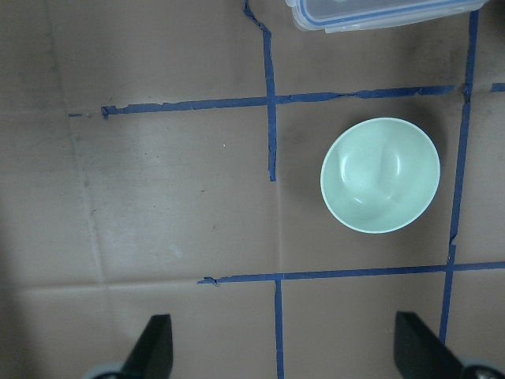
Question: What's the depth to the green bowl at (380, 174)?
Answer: 18.4 inches from the camera.

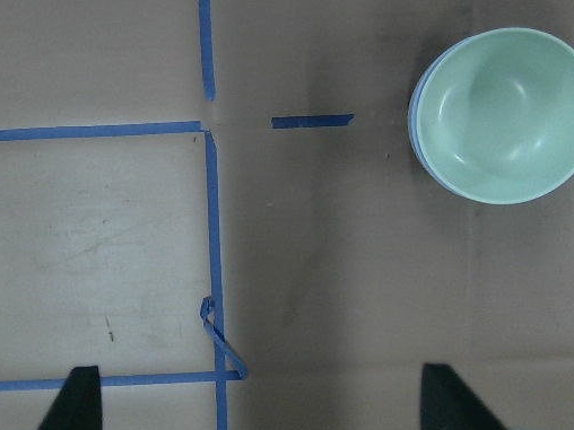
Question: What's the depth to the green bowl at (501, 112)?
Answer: 18.2 inches from the camera.

